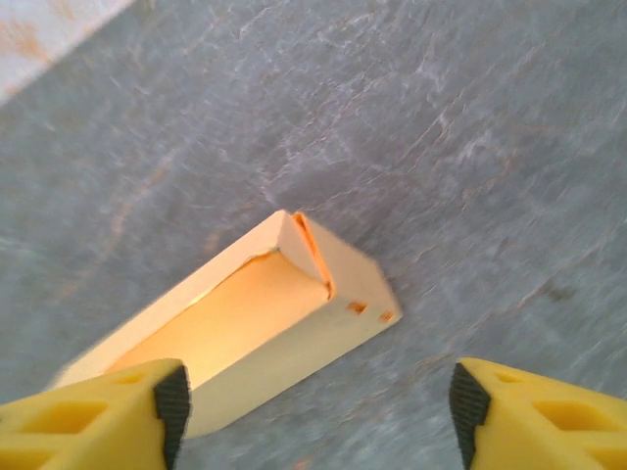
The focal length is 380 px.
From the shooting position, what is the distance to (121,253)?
13.48 inches

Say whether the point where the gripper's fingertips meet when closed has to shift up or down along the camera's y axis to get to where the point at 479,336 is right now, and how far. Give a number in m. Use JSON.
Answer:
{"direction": "down", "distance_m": 0.024}

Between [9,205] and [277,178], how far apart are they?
347 mm

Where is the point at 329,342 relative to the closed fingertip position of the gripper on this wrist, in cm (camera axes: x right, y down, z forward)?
(0.6, 2.3, 11.0)

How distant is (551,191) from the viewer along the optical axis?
0.223 m

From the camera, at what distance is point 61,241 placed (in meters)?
0.380

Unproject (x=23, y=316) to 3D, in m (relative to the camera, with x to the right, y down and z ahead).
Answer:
(-0.288, 0.083, 0.371)

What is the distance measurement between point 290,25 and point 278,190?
157mm

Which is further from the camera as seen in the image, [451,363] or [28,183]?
[28,183]

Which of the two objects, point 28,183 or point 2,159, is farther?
point 2,159

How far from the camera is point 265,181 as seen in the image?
30.3cm

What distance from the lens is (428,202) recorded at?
0.815 feet

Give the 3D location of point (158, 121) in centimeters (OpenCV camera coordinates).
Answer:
(-15.5, -10.7, 37.1)

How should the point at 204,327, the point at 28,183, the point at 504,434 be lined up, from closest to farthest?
the point at 504,434 < the point at 204,327 < the point at 28,183

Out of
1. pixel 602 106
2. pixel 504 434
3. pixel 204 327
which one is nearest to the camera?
pixel 504 434

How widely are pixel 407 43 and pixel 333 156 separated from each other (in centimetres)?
10.2

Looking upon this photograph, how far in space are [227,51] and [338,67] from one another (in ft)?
0.399

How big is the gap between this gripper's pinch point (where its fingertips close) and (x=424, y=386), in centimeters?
15.1

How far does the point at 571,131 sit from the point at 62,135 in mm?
487

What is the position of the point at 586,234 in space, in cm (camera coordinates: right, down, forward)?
(14.9, 0.1, 21.0)

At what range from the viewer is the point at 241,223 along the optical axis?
301mm

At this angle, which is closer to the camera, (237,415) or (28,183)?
(237,415)

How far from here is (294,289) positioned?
149mm

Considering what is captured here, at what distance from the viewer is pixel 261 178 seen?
30.5cm

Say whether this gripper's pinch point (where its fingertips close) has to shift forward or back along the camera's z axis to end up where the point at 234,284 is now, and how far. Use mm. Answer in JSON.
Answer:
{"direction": "forward", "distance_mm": 51}

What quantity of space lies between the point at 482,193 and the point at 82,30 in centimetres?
50.5

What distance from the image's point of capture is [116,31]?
0.443 metres
